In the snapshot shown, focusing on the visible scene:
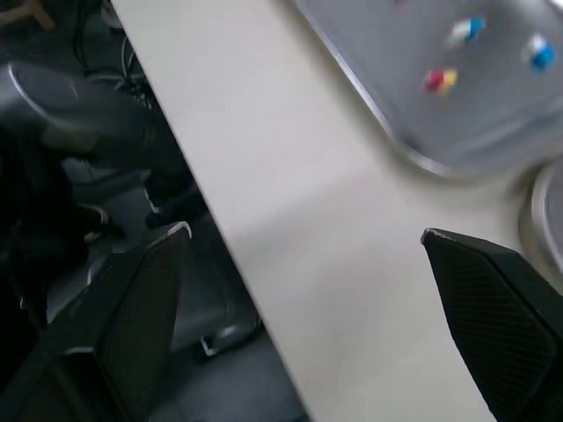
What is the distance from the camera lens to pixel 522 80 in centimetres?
21.8

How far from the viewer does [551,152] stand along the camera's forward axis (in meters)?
0.18

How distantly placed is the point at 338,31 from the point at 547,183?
0.15 meters

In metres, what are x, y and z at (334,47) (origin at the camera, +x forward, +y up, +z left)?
(0.202, 0.099, -0.033)

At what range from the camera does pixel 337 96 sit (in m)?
0.21

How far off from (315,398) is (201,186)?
0.12 metres

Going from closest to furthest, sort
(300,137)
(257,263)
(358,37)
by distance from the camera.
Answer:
(257,263) < (300,137) < (358,37)

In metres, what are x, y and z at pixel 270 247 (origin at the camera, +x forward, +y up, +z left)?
(0.181, -0.017, 0.005)

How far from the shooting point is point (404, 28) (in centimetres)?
23.2

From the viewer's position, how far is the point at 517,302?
0.06 meters

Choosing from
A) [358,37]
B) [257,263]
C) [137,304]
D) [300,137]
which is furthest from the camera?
[358,37]

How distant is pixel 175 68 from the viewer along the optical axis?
22.1 cm

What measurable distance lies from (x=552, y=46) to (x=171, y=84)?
0.26 m

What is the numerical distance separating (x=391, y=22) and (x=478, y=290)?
0.724 ft

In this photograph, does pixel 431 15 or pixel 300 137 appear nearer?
pixel 300 137

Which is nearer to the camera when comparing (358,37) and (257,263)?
(257,263)

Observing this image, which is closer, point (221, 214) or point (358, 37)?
point (221, 214)

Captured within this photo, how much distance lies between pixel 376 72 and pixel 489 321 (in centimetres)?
18.7

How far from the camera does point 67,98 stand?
37.9cm

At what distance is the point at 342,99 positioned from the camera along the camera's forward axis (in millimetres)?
211

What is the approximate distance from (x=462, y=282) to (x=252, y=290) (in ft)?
0.36

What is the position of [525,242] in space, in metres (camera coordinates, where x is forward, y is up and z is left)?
(0.176, -0.014, -0.129)

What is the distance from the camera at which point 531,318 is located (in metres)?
0.06
